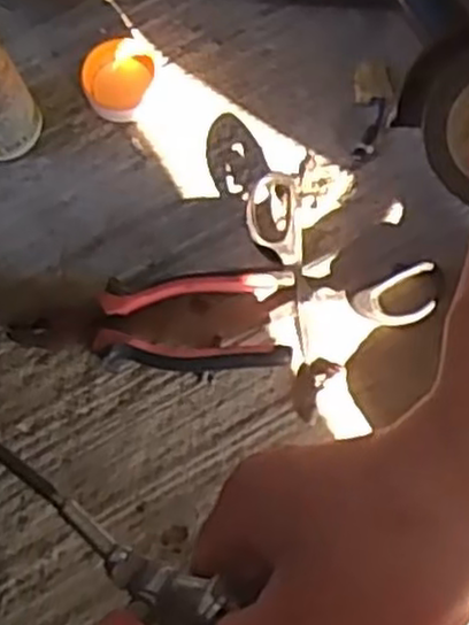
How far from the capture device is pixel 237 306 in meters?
0.48

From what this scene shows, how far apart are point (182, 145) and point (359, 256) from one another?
130 millimetres

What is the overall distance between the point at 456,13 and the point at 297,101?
0.366 ft

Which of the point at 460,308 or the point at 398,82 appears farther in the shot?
the point at 398,82

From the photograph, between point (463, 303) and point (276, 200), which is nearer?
point (463, 303)

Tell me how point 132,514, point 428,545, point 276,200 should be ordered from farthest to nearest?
1. point 276,200
2. point 132,514
3. point 428,545

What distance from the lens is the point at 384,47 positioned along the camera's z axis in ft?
1.74

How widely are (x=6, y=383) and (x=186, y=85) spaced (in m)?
0.21

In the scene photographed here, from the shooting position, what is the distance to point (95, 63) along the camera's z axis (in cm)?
51.6

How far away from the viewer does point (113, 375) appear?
47.6 cm

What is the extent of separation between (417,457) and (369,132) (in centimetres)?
30.2

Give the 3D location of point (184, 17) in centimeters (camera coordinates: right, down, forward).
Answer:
(-3.3, -19.3, 54.1)

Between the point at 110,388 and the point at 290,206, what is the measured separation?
0.486 ft

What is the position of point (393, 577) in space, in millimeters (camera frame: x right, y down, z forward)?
(46, 77, 241)

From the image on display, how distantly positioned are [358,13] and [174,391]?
27.0 cm

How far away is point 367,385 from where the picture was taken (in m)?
0.47

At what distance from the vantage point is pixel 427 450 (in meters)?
0.24

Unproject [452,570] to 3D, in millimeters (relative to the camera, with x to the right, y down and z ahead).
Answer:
(63, 74, 239)

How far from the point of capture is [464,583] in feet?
0.79

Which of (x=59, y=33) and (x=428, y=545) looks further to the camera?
(x=59, y=33)

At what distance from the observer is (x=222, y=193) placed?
0.50 m

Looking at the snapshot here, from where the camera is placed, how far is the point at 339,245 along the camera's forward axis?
49.0cm

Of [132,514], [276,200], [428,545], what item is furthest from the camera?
[276,200]
